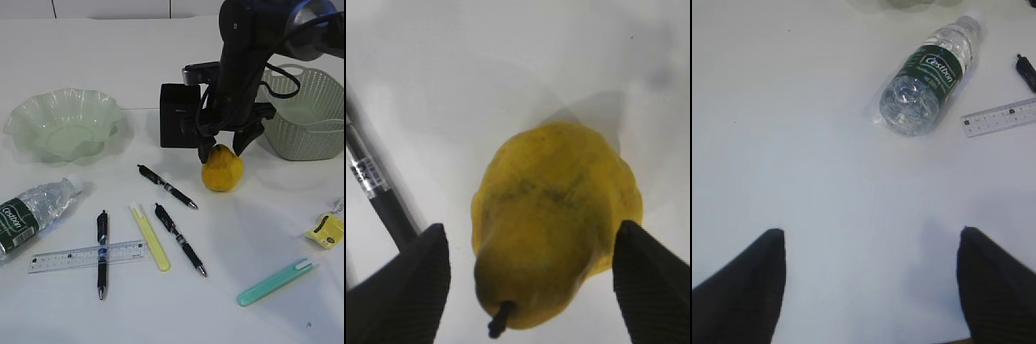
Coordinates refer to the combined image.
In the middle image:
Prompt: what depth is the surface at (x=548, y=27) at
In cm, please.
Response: It's 16.4 cm away.

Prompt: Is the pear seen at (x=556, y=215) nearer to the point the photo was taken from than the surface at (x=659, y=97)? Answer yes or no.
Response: yes

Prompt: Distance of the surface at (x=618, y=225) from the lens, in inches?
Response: 5.3 in or so.

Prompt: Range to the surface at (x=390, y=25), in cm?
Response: Depth: 16.9 cm.

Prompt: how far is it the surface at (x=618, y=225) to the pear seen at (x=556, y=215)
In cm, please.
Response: Somewhere around 3.5 cm.

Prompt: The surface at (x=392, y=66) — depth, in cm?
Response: 17.4 cm from the camera.

